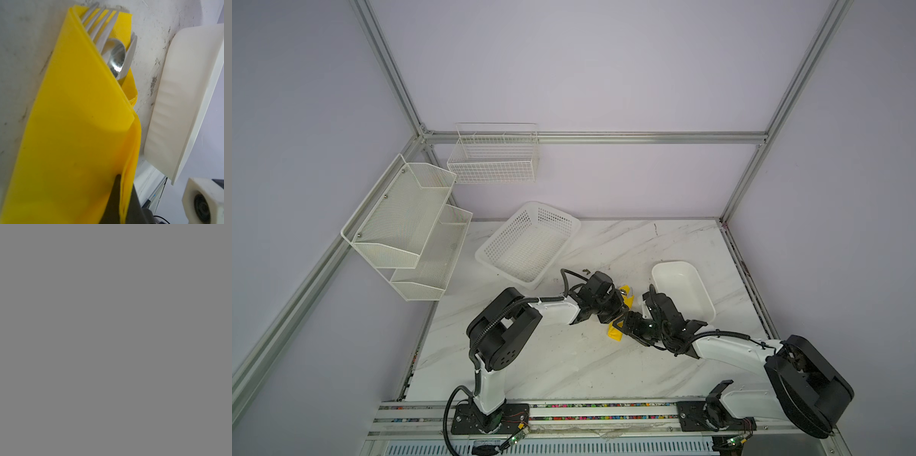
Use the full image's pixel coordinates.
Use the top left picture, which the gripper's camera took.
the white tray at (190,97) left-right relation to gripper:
Right.
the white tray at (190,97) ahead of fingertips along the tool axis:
0.088 meters.
